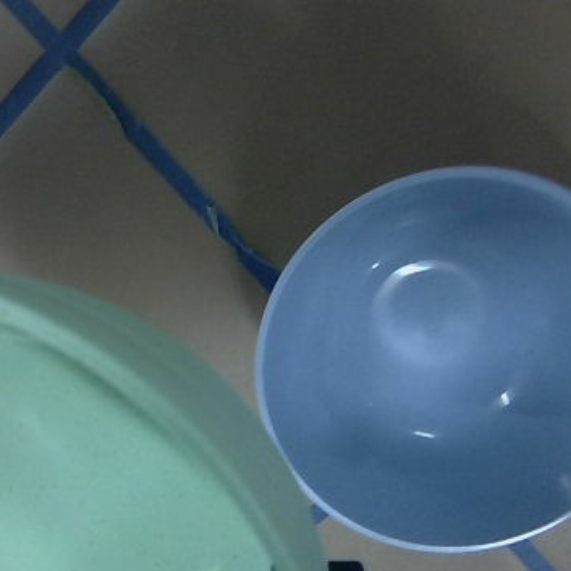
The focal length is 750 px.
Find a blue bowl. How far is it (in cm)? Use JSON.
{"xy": [461, 356], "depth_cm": 34.2}
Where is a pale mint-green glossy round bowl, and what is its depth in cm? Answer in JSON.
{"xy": [13, 507], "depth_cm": 19.0}
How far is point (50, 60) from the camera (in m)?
0.331
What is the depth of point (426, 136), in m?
0.326
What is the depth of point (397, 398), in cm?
34.6
